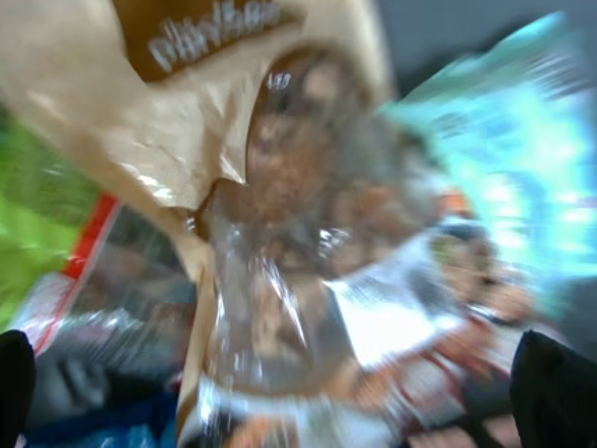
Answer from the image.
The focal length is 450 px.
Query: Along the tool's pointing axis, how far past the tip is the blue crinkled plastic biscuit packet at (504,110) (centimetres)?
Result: approx. 12.0 cm
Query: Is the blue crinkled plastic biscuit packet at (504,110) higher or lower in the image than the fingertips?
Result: higher
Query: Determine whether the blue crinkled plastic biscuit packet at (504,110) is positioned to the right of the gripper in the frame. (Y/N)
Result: Y
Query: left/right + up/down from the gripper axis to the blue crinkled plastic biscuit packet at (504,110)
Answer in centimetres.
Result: 10.3 cm right, then 2.0 cm up
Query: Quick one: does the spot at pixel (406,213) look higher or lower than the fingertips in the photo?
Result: higher
